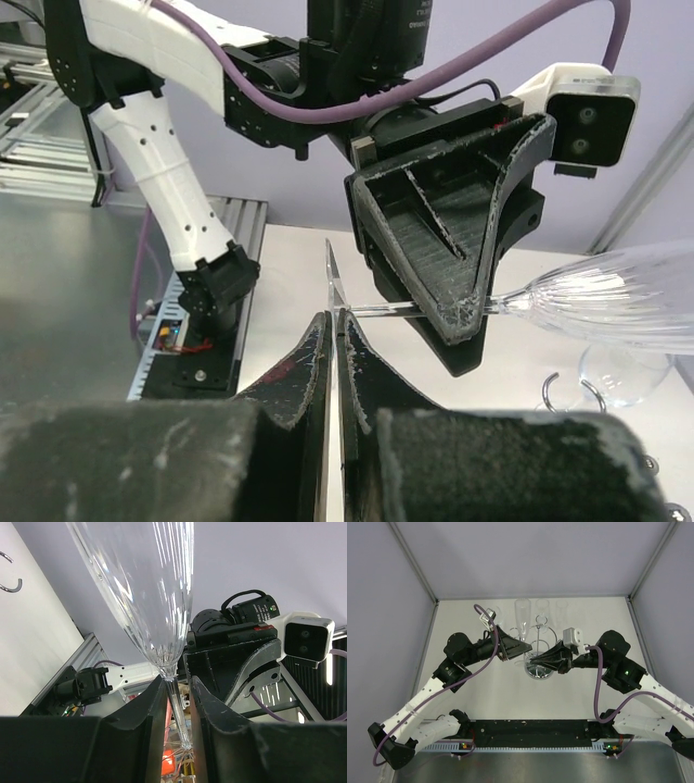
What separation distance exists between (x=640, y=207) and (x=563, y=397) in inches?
18.16

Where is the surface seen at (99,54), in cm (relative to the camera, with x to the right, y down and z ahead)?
(-22.7, -19.3, 38.5)

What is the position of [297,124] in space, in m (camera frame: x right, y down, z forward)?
(-0.032, -0.091, 0.276)

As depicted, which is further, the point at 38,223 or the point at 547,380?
the point at 38,223

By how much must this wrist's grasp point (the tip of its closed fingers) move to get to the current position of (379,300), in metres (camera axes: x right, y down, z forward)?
(0.059, 0.039, 0.556)

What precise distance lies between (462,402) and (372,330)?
6.58 inches

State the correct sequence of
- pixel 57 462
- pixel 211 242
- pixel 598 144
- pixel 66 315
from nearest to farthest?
pixel 57 462
pixel 598 144
pixel 211 242
pixel 66 315

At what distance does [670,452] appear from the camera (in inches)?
23.16

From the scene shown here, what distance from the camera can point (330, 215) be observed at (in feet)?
2.86

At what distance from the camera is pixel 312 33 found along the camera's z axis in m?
0.26

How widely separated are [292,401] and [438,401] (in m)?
0.56

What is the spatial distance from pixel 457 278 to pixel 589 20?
0.68 metres

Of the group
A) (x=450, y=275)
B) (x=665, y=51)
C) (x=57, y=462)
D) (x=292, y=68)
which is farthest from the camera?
(x=665, y=51)

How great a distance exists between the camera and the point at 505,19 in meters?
0.62

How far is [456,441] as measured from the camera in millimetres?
32

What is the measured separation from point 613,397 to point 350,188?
0.51m

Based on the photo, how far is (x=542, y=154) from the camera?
0.674 ft

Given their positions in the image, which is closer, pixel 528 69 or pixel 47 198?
pixel 528 69

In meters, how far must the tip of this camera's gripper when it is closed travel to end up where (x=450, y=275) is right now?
0.05

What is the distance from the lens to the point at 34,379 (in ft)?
1.70

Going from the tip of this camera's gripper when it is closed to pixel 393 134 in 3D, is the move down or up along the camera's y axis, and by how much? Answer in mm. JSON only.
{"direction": "up", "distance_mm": 81}

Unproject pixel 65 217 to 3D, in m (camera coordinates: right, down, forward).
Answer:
(-0.487, -0.080, 0.728)

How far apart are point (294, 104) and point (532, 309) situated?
18.8cm

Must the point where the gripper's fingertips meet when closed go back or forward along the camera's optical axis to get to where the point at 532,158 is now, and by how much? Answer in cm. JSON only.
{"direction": "forward", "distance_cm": 5.0}

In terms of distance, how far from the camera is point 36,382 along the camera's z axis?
1.694 feet

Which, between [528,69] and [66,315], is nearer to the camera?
[66,315]

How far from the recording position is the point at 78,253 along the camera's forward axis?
67.5 cm
